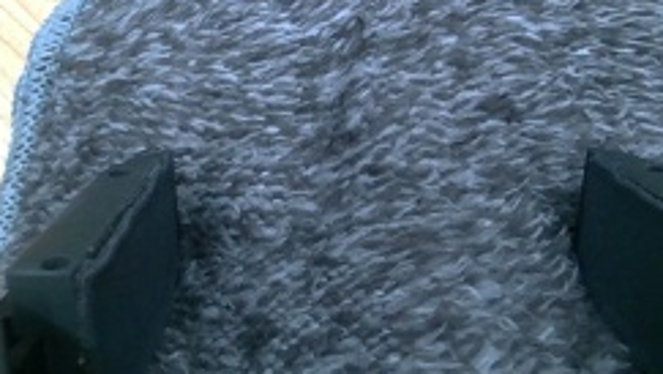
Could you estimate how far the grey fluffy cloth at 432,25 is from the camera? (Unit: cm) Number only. 11.4
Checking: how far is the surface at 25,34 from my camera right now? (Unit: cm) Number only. 12.8
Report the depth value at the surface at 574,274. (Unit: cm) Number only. 9.3
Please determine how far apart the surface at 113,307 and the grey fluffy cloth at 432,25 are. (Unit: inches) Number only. 3.1
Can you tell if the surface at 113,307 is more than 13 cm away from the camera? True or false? False.
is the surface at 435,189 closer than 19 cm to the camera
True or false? True.
